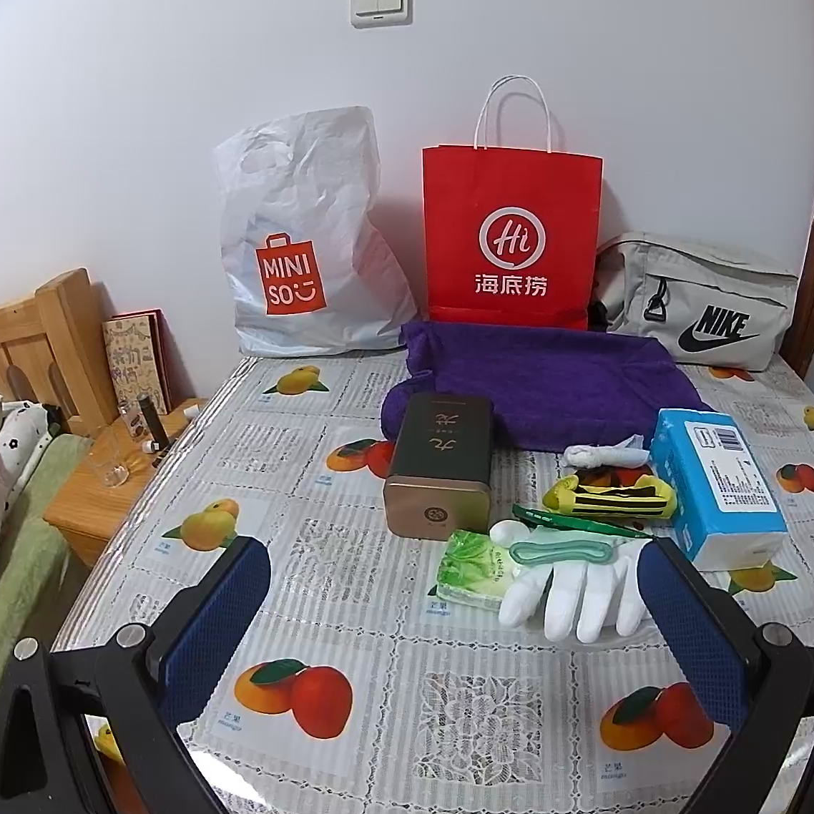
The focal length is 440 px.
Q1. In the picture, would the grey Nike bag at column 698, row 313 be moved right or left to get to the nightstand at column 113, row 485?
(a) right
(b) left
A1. (b) left

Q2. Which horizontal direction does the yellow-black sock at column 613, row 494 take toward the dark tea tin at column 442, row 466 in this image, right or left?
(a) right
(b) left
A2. (b) left

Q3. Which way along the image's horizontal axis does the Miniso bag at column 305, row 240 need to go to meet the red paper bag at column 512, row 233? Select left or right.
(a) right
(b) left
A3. (a) right

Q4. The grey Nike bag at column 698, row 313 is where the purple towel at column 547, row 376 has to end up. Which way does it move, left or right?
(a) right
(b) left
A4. (a) right

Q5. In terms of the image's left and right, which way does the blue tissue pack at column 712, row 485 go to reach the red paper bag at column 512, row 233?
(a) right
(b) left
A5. (b) left

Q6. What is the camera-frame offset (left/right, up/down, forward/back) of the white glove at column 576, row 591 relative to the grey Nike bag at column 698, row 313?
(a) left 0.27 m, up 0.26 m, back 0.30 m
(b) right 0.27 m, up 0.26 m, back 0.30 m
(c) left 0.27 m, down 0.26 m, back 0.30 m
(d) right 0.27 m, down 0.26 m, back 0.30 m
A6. (c) left 0.27 m, down 0.26 m, back 0.30 m

